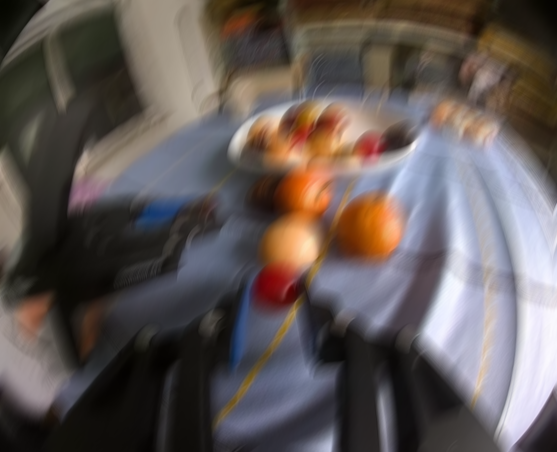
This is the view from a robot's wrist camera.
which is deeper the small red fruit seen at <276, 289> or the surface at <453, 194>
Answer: the surface at <453, 194>
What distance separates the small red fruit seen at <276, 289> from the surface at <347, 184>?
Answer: ~15.4 centimetres
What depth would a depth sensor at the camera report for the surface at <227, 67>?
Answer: ~135.0 centimetres
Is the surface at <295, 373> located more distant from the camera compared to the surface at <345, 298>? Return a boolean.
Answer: false
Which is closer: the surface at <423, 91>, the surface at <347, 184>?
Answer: the surface at <347, 184>
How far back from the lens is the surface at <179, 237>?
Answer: ~12.8 centimetres
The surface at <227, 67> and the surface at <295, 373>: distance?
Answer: ~189.5 centimetres
